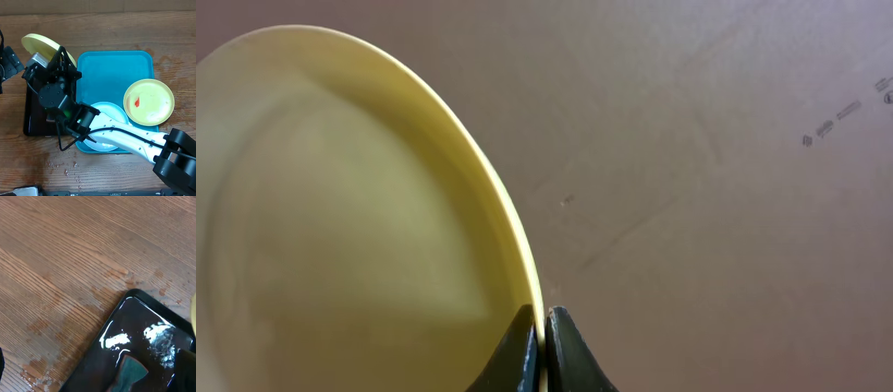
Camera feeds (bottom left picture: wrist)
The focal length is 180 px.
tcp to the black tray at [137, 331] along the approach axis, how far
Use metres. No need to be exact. ~0.23 m
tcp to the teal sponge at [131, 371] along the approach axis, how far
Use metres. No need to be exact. ~0.18 m
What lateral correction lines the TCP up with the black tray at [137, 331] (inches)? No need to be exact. Right: 4 in
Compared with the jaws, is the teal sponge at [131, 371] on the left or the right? Right
